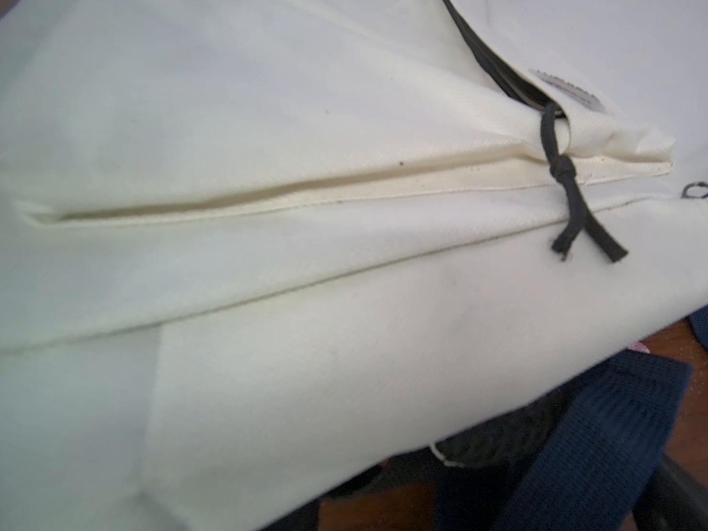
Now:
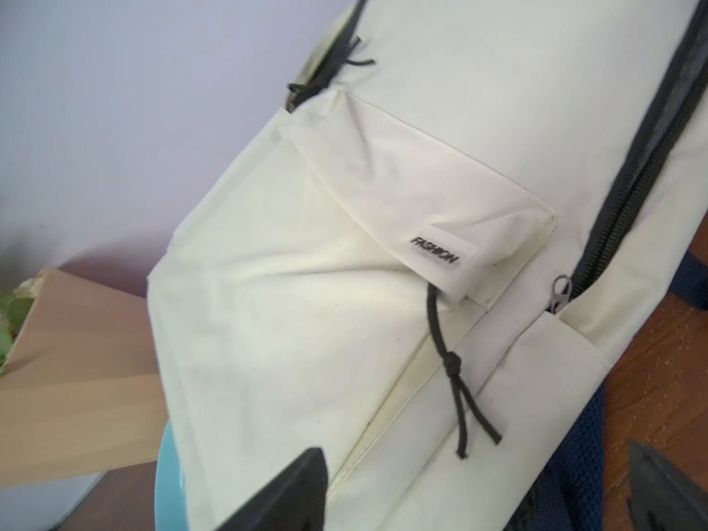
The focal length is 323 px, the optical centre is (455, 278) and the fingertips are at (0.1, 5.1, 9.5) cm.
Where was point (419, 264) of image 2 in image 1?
[551, 90]
